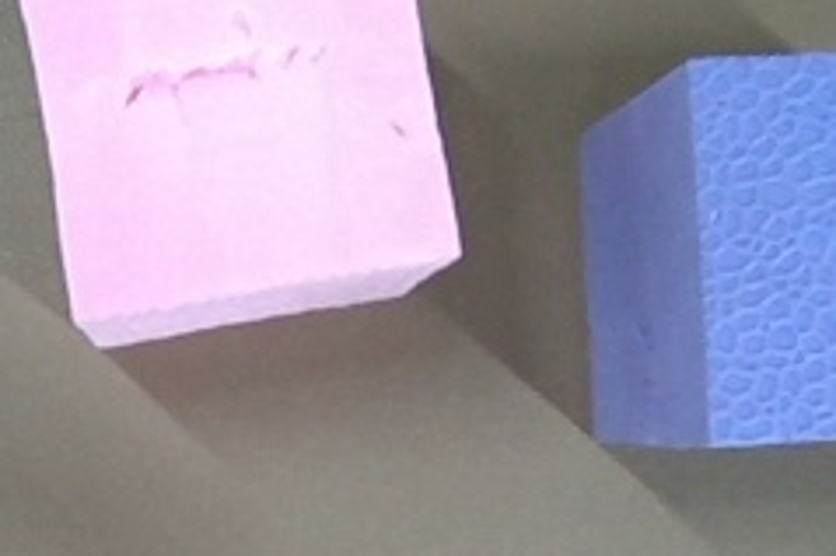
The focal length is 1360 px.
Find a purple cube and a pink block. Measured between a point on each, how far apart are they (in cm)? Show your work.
Purple cube: pixel (830, 257), depth ≈ 20.8 cm
Pink block: pixel (246, 162), depth ≈ 20.3 cm
Offset in the image plane ≈ 9.1 cm
Depth offset = 20.8 - 20.3 = 0.5 cm
Straight-line distance = sqrt(offset in the image plane^2 + depth offset^2) = sqrt(9.1^2 + 0.5^2) = 9.1 cm
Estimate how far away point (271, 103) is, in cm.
20.3
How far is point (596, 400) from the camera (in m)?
0.262
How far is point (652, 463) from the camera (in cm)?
26.9
